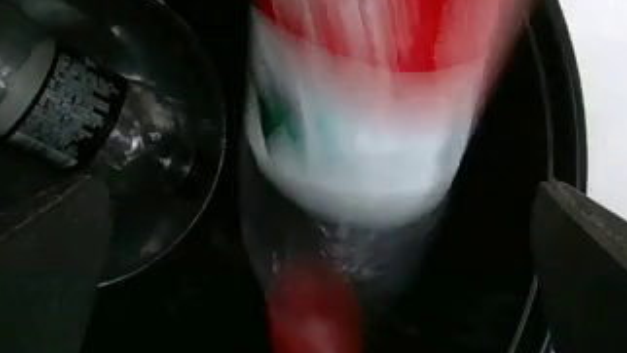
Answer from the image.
1. Teleop here, how wide is the black label so I can set the jaws?
37 mm
2. How far from the camera would you say the black label is?
366 mm
